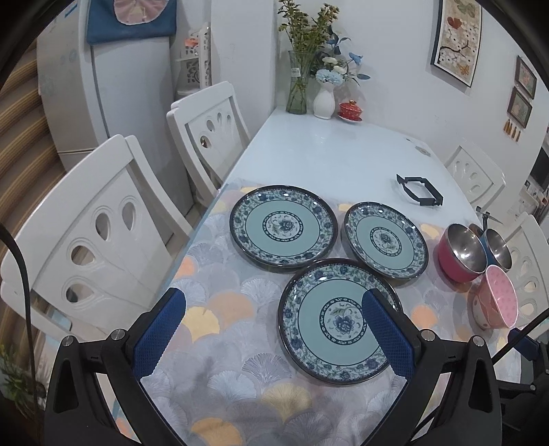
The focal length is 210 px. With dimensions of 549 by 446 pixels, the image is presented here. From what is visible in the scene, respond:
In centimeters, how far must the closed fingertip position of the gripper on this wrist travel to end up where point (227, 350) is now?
14.6

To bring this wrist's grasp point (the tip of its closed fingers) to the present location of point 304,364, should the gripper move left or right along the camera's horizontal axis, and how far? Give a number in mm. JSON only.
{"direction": "right", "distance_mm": 36}

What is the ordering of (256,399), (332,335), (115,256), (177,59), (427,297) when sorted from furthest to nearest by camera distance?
(177,59)
(115,256)
(427,297)
(332,335)
(256,399)

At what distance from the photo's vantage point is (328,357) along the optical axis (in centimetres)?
21.1

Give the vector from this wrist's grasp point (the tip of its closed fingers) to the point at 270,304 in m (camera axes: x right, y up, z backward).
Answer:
(-0.002, -0.062, -0.127)

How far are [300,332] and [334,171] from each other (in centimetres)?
39.9

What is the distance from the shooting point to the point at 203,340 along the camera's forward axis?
21.9 cm

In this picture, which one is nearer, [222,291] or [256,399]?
[256,399]

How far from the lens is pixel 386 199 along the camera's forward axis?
43.8cm

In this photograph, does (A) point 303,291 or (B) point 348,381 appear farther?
(A) point 303,291

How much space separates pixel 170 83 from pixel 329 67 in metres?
0.769

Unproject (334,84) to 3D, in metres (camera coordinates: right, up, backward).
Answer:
(0.243, 0.568, -0.659)

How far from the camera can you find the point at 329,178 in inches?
18.69

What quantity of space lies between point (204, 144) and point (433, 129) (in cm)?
106.0

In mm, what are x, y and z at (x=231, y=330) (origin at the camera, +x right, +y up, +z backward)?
(-49, -123, -231)

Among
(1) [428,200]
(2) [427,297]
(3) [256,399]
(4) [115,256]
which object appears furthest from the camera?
(1) [428,200]

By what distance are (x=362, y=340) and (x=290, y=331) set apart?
96 mm

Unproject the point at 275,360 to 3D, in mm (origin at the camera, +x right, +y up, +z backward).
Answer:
(4, -152, -210)

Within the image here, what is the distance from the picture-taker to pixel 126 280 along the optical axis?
12.07 inches

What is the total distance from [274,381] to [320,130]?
745 millimetres

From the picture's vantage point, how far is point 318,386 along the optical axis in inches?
7.40

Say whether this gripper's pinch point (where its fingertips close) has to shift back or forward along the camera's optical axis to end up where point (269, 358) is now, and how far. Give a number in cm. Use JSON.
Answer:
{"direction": "forward", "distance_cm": 8.2}

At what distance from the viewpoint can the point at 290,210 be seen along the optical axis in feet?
1.220

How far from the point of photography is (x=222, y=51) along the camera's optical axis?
1.878ft

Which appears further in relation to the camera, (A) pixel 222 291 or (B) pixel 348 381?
(A) pixel 222 291

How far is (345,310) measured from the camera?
0.835ft

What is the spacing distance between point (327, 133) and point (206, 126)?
16.18 inches
